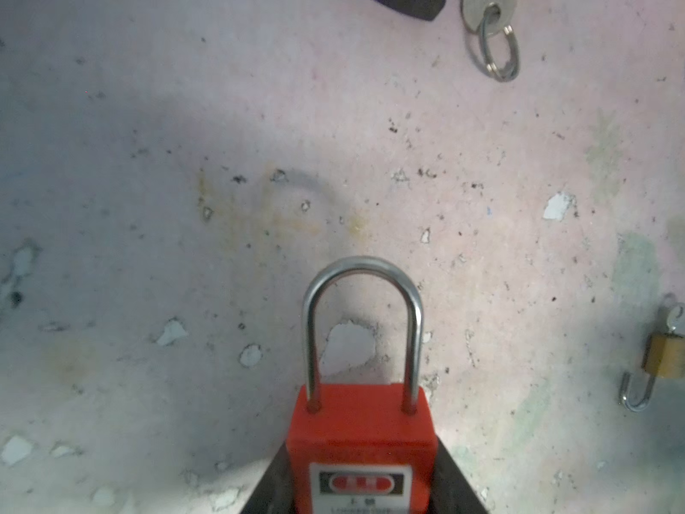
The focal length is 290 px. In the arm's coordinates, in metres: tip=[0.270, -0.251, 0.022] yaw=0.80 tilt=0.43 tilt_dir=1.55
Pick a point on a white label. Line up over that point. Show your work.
White label: pixel (348, 488)
Where the gripper would land: (356, 448)
Error right in the image: about -0.008 m
Error up in the image: about 0.006 m (measured in the arm's xy plane; from this camera angle, the point appears below the landing spot)
Image right, in the arm's axes = (cos(yaw), sin(yaw)) = (cos(0.80), sin(0.80)) = (0.697, 0.717)
Image up, in the arm's axes = (-sin(yaw), cos(yaw)) = (-0.717, 0.697)
Move = error right * image right + error up * image up = -0.008 * (0.697, 0.717) + 0.006 * (-0.717, 0.697) = (-0.010, -0.002) m
Goal = tip + move = (0.270, -0.251) + (-0.010, -0.002) = (0.260, -0.253) m
Length of the move = sqrt((-0.010)^2 + (-0.002)^2) = 0.010 m
Lined up before moving (within 0.02 m)? 0.010 < 0.02, so yes
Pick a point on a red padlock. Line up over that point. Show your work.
Red padlock: pixel (362, 441)
Where the gripper would land: (356, 448)
Error right in the image: about -0.006 m (measured in the arm's xy plane; from this camera angle, the point appears right of the landing spot)
Error up in the image: about 0.019 m
Image right, in the arm's axes = (cos(yaw), sin(yaw)) = (cos(0.80), sin(0.80)) = (0.697, 0.717)
Image up, in the arm's axes = (-sin(yaw), cos(yaw)) = (-0.717, 0.697)
Move = error right * image right + error up * image up = -0.006 * (0.697, 0.717) + 0.019 * (-0.717, 0.697) = (-0.018, 0.009) m
Goal = tip + move = (0.270, -0.251) + (-0.018, 0.009) = (0.252, -0.242) m
Length of the move = sqrt((-0.018)^2 + 0.009^2) = 0.02012 m
Lined up before moving (within 0.02 m)? 0.02012 >= 0.02, so no
